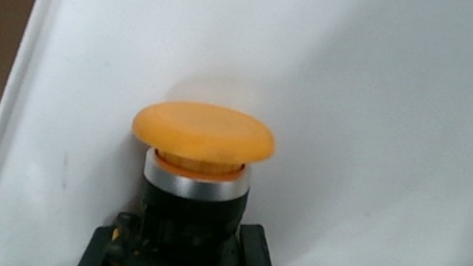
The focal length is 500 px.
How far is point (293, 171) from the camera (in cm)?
15.5
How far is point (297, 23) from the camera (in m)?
0.146
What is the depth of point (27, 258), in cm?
15.6
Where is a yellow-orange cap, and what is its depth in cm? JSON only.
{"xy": [201, 138], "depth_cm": 12.2}
